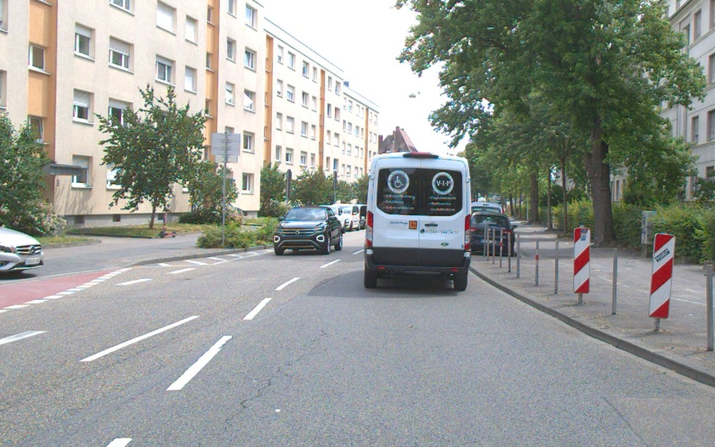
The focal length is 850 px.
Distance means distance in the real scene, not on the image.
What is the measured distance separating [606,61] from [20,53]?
73.2ft

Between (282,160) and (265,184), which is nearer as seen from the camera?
(265,184)

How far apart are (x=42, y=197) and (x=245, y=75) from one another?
1203 inches

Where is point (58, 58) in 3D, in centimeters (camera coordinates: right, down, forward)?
(-1249, -660, 3676)

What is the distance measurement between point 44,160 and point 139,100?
1349cm

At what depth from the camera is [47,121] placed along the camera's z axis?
36.8 meters

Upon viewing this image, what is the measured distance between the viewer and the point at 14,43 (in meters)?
33.7

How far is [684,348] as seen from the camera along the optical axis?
9.04 m

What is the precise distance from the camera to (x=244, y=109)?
59.2 m

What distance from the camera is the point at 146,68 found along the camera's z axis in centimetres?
4467

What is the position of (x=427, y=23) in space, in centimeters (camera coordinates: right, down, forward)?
(253, -692, 3078)

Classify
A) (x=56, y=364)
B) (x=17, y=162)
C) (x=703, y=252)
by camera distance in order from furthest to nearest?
1. (x=17, y=162)
2. (x=703, y=252)
3. (x=56, y=364)

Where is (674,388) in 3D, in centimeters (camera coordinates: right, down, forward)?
(282, 140, 744)

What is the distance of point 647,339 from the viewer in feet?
32.0

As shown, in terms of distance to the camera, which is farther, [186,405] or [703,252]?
[703,252]

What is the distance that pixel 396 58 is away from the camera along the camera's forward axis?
35338 mm

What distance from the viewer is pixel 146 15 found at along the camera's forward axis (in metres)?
44.4

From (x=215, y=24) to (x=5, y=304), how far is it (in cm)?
4253

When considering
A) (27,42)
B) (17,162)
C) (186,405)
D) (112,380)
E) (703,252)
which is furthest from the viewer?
(27,42)

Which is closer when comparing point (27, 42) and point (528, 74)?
point (528, 74)

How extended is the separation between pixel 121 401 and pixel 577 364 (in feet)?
14.4

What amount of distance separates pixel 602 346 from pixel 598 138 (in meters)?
22.9

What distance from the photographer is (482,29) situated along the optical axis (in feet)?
104
